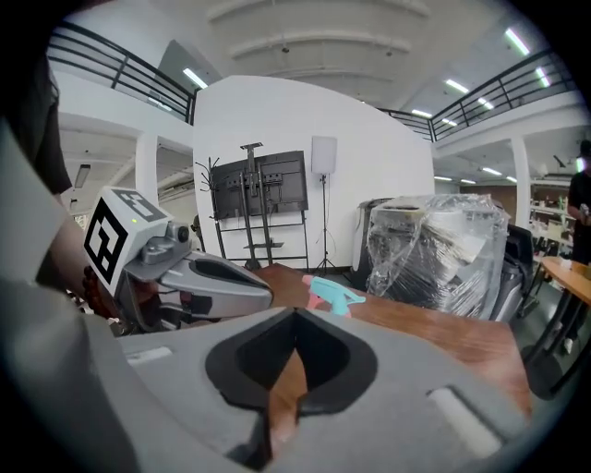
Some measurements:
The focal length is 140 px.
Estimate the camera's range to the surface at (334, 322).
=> 79 mm.
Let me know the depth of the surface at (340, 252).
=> 1733 mm.
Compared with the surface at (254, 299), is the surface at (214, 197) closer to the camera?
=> No.
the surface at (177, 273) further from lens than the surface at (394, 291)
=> No.
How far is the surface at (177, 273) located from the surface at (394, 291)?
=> 719 mm.
